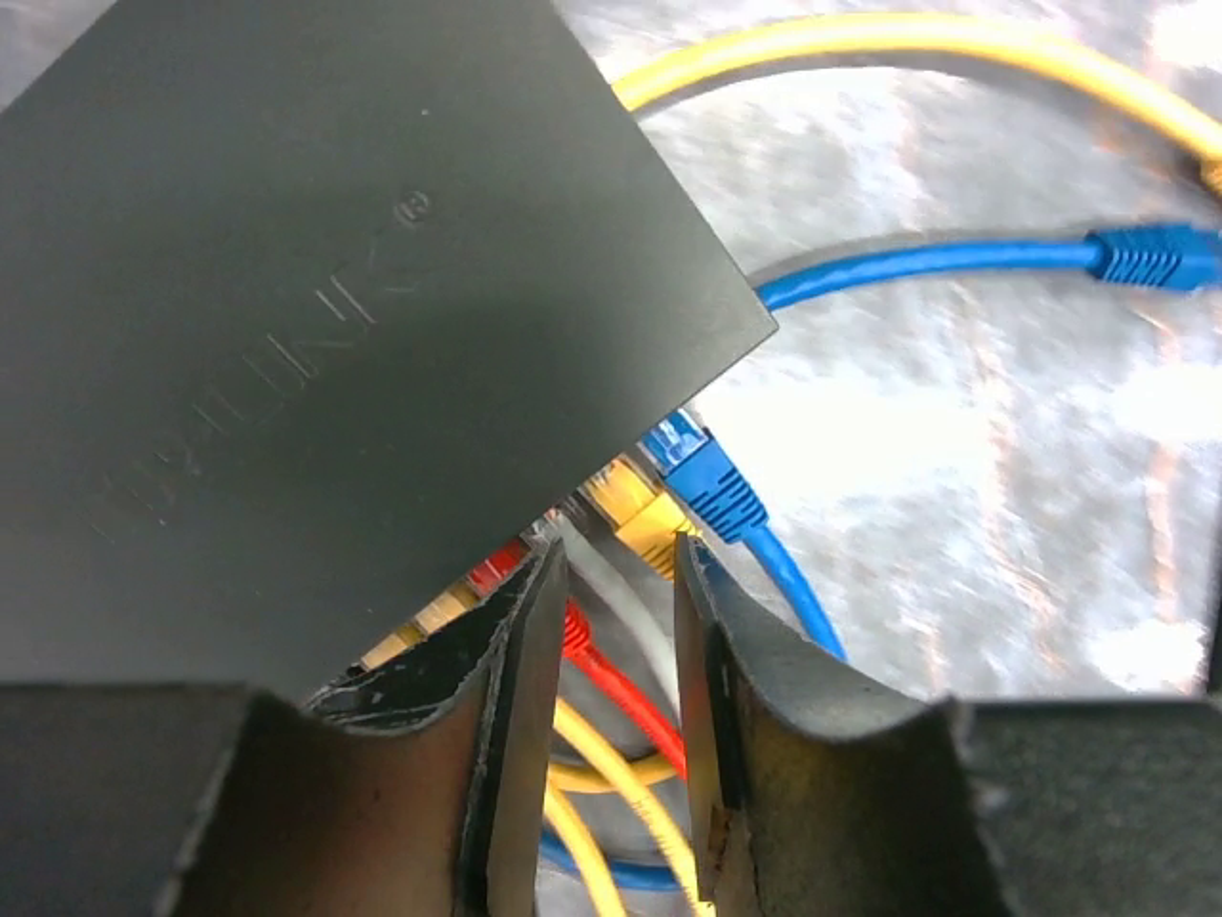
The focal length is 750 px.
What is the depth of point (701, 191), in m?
0.16
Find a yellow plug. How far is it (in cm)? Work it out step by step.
Location: (646, 520)
Edges: (621, 541), (663, 492)
Size in pixels = √((663 - 621)² + (541 - 492)²) = 65 px
Actual size ≈ 1.3 cm
Depth = focal length × actual size / size in pixels = 750 × 1.3 / 65 = 15.0 cm
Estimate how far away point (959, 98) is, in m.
0.15
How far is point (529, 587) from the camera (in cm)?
11.4
